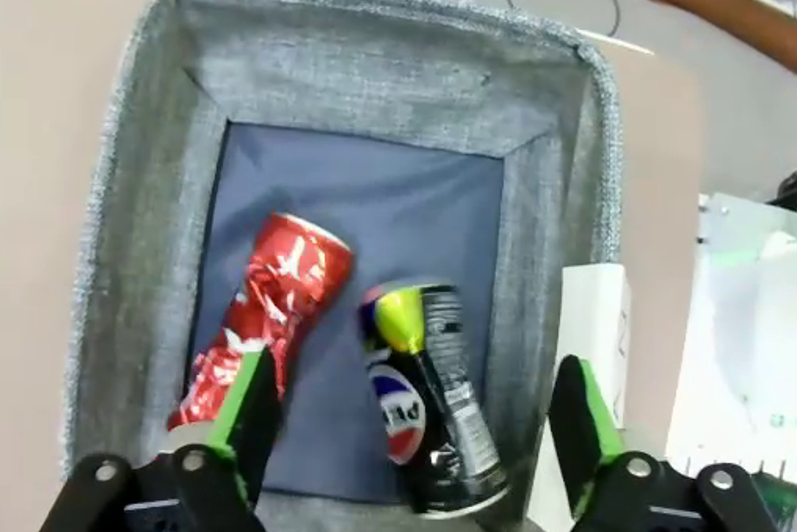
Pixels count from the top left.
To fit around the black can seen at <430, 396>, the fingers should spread 45 mm.
